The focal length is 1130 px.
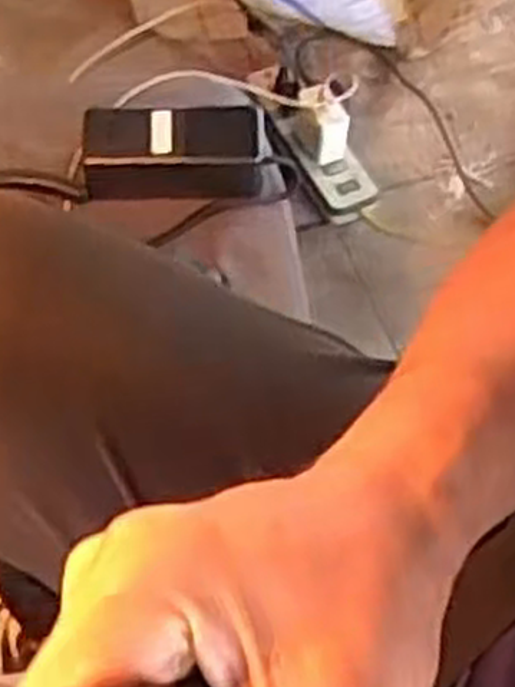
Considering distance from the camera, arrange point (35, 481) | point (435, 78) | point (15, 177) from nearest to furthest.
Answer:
point (35, 481), point (15, 177), point (435, 78)

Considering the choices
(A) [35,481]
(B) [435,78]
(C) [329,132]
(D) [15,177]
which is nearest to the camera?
(A) [35,481]

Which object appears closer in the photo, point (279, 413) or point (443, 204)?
point (279, 413)

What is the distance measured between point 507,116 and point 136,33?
0.399 m

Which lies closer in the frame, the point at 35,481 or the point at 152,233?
the point at 35,481

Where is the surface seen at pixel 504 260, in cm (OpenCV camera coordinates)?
(8.6, -3.0, 39.7)

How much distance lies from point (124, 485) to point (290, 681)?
0.711 feet

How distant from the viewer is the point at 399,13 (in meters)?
1.172

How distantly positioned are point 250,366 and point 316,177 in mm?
619

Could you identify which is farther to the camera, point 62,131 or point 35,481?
point 62,131

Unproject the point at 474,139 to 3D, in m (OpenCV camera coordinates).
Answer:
(0.224, -0.211, 1.156)

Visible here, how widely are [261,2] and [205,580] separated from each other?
3.348ft

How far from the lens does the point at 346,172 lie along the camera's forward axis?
3.576 feet

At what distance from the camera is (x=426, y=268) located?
1078 millimetres

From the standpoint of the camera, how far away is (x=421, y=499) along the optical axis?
12.12 inches

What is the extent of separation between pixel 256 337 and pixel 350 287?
586 millimetres

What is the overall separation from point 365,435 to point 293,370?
0.533ft

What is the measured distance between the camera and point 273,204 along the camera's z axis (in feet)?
2.709

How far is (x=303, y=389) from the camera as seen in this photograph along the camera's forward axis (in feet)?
1.615

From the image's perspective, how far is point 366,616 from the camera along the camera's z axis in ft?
0.888

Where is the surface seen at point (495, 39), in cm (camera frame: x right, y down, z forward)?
(26.1, -33.3, 121.2)

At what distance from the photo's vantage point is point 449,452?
12.58 inches

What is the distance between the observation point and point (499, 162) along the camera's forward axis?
1141 mm
